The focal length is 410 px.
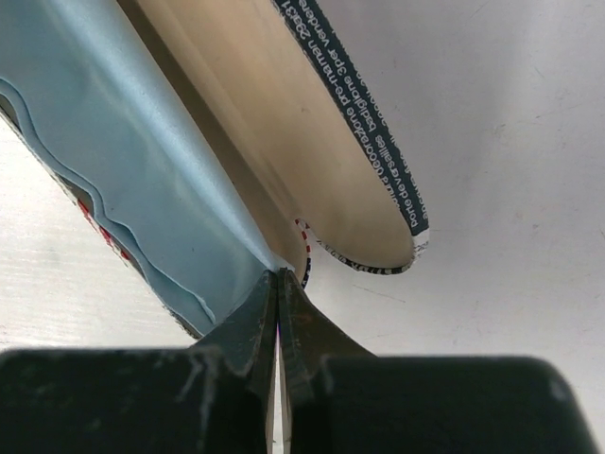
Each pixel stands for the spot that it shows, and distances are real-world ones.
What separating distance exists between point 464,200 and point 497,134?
0.026 metres

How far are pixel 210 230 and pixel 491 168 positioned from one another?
0.346ft

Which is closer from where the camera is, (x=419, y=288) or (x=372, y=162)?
(x=372, y=162)

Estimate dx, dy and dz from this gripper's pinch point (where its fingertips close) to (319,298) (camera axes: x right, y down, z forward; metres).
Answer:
(0.018, 0.010, 0.032)

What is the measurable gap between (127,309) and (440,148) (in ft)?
0.522

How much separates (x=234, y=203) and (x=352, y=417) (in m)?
0.111

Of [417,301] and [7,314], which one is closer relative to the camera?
[417,301]

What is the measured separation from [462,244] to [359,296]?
4.7 cm

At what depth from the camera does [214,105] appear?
0.145 m

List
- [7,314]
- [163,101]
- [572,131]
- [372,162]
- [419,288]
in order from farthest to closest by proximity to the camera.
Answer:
[7,314]
[419,288]
[572,131]
[163,101]
[372,162]

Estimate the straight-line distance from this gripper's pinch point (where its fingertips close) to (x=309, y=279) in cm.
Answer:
3.2

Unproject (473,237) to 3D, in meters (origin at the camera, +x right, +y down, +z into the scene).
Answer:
(0.067, 0.005, 0.164)

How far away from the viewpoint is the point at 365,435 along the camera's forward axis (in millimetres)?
28

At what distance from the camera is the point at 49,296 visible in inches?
7.71

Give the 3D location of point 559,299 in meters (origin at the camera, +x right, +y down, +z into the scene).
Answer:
(0.105, 0.030, 0.170)

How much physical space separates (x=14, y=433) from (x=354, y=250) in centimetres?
12.8

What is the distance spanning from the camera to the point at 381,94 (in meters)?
0.147

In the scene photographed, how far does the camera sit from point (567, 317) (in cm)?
17.2

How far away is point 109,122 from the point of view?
0.420ft

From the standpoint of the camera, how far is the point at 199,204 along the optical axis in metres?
0.140

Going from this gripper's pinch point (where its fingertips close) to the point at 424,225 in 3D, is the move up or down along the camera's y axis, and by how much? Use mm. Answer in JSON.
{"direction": "up", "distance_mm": 22}

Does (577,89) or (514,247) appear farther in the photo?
(514,247)

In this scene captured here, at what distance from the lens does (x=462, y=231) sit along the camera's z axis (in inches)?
6.42

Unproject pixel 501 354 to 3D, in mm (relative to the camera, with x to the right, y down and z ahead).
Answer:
(88, 56, 182)

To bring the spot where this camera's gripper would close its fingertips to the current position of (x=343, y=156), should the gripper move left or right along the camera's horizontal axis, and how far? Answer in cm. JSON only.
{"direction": "right", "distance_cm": 2.4}

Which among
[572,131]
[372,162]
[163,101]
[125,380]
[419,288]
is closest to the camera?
[125,380]

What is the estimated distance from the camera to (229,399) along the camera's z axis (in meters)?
0.037
